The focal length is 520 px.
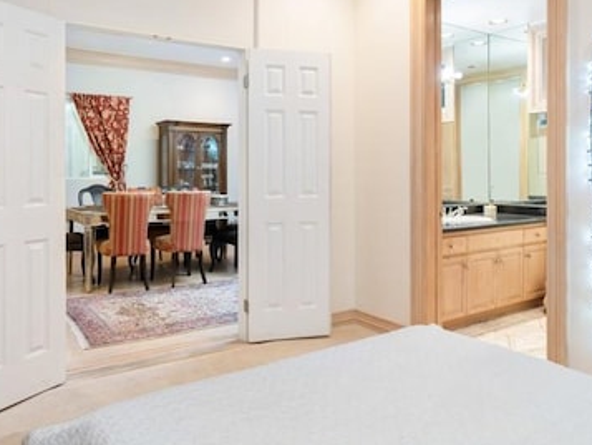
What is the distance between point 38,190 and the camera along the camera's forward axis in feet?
8.68

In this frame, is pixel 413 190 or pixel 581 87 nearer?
pixel 581 87

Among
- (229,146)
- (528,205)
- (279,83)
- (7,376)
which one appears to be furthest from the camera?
(229,146)

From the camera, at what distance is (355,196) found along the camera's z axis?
4069mm

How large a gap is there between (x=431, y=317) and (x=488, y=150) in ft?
8.53

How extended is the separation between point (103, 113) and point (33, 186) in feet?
15.9

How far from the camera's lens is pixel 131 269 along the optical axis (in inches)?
213

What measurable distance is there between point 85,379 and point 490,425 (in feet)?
7.92

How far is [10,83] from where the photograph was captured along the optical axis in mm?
2478

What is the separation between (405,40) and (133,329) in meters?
2.84

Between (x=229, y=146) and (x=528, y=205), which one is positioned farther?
(x=229, y=146)

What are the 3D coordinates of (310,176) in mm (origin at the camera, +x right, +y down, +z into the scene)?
(100, -333, 3717)

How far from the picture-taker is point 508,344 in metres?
3.64

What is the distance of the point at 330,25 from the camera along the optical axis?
3.89 m

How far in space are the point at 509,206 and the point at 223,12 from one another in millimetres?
3136

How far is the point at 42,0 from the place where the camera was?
274 centimetres

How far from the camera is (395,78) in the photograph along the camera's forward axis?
145 inches

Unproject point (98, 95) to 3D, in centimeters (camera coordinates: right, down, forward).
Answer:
(-278, -178, 702)

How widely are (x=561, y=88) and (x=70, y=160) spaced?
20.7 feet

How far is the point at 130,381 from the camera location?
2906 millimetres

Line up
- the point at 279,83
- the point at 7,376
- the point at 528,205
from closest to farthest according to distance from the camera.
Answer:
the point at 7,376, the point at 279,83, the point at 528,205

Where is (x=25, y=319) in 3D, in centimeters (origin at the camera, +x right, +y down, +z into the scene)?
(-141, 50, 263)

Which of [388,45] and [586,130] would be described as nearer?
[586,130]
